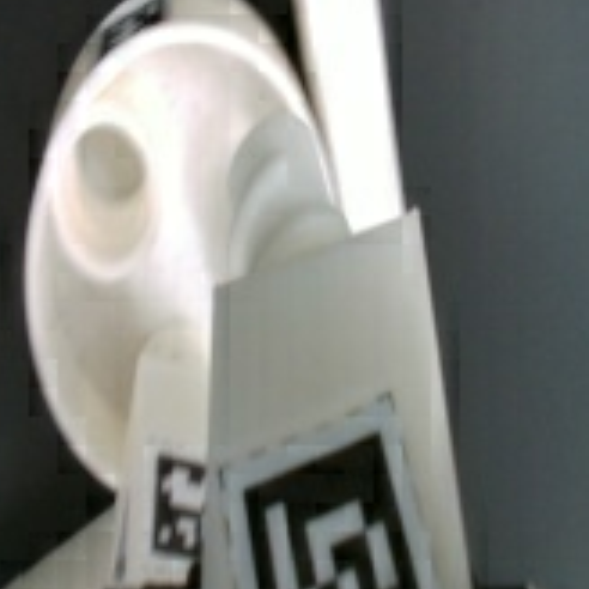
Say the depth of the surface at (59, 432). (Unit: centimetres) The depth is 22.4 cm.
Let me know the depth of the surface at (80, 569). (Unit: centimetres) It's about 22.9 cm away.
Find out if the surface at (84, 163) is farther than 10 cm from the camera yes
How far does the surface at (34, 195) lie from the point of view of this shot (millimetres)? Around 197 mm.
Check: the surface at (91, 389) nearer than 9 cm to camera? no
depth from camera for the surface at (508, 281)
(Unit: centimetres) Looks like 25.2 cm.
